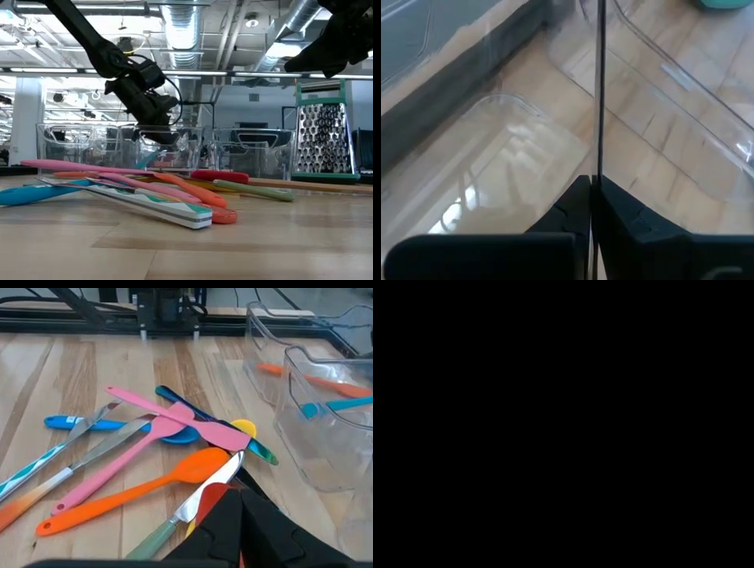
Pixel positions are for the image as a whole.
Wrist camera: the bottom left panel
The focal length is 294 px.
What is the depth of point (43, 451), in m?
0.343
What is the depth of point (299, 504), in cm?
32.8
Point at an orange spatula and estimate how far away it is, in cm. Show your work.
Location: (140, 488)
Edges: (44, 536), (228, 453)
Size in pixels = sqrt((228 - 44)^2 + (536 - 453)^2) = 202 px
Real size: about 20.4 cm
Depth = focal length * real size / size in pixels = 294 * 20.4 / 202 = 29.7 cm
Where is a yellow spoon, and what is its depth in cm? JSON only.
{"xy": [242, 426], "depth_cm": 39.8}
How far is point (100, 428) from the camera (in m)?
0.370
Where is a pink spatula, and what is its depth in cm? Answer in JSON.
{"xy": [172, 421], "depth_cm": 37.7}
